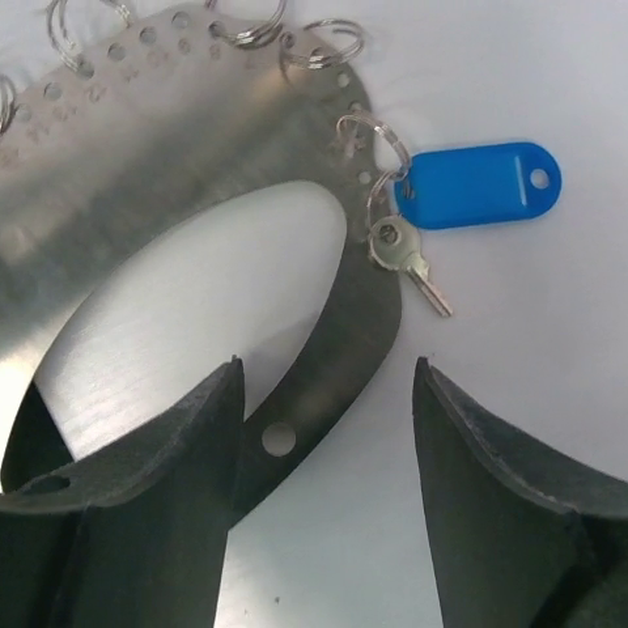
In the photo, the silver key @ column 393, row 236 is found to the right of the gripper.
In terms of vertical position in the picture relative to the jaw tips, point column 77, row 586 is further down.
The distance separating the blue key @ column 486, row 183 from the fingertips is 0.071 m.
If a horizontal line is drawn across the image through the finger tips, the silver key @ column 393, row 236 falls above it.
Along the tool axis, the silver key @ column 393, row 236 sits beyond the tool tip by 0.037 m.
